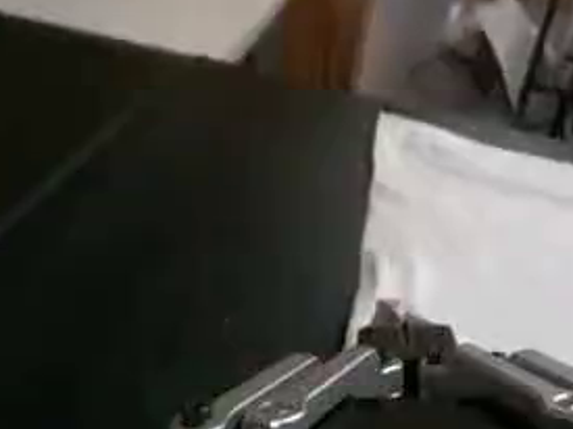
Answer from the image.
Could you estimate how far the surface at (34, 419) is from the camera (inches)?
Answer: 11.2
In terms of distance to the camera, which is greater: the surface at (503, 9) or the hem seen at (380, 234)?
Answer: surface at (503, 9)
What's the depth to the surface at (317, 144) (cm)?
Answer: 55.2
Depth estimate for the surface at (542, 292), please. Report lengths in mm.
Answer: 414
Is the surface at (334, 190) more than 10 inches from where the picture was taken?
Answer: Yes
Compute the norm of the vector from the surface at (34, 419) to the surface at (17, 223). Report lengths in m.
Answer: 0.143
